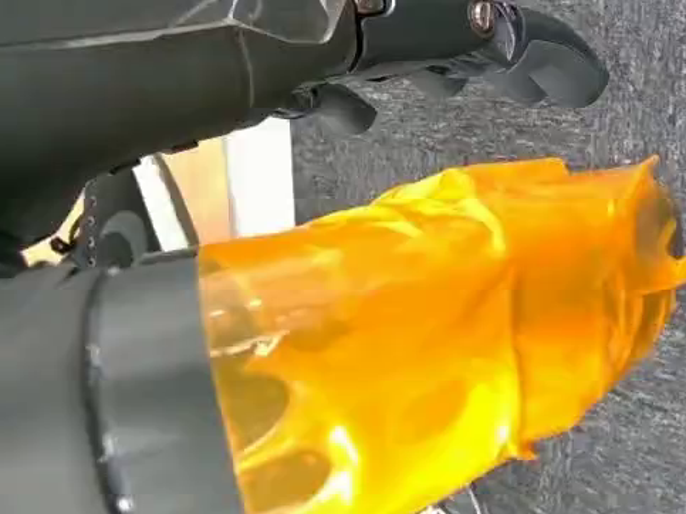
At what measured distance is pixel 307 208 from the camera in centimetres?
99.4

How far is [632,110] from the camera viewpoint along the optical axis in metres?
0.569

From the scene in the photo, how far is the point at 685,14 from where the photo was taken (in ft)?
1.673

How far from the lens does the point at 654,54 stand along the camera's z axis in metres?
0.541

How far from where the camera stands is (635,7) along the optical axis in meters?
0.544

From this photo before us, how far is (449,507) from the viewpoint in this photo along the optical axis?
0.879 meters

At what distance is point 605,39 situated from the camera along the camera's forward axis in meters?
0.574

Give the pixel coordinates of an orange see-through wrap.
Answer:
(432, 345)

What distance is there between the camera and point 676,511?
624 millimetres
